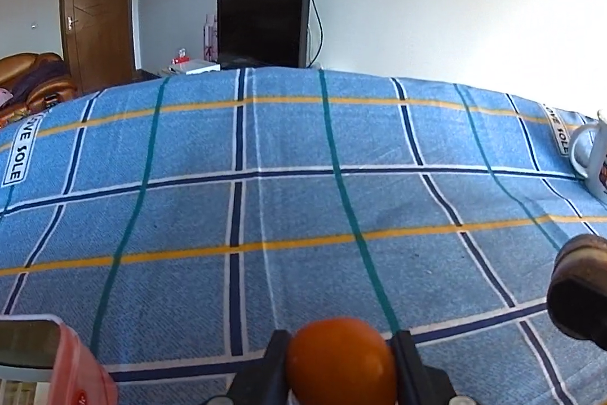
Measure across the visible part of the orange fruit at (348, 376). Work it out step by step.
True size ≈ 3.2 cm
Opposite edges: (288, 381), (395, 373)
Apparent size = √((395 - 288)² + (381 - 373)²) = 107 px
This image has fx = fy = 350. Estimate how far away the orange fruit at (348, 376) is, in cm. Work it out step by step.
Depth = focal length × true size / apparent size = 350 × 3.2 / 107 = 10.5 cm
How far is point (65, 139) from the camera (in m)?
0.229
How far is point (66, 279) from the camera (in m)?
0.163
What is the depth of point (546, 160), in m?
0.343
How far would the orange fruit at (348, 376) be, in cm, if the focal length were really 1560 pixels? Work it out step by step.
Depth = focal length × true size / apparent size = 1560 × 3.2 / 107 = 46.7 cm
